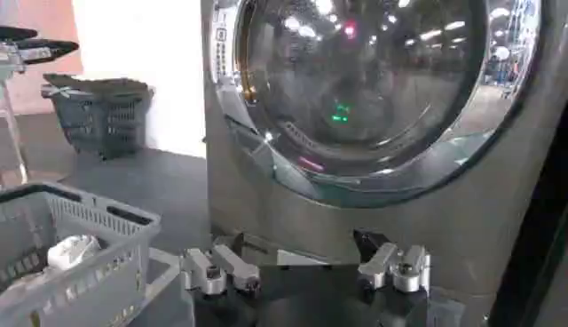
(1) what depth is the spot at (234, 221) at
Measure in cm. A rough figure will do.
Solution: It's 77 cm away.
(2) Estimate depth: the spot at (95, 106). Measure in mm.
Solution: Depth: 1285 mm.
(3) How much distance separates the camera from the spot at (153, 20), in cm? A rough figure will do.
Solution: The depth is 136 cm.
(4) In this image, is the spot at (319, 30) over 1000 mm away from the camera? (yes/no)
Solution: No.
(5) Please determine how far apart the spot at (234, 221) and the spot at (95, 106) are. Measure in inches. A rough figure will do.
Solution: That's roughly 38 in.
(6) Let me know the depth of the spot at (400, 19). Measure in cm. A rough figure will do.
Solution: About 51 cm from the camera.
